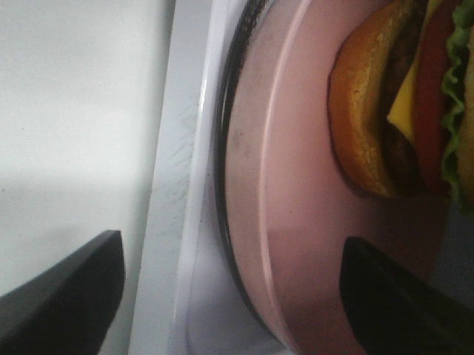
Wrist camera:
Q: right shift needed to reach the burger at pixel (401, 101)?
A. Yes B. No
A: A
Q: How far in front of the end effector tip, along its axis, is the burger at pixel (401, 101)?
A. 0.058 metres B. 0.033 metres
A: A
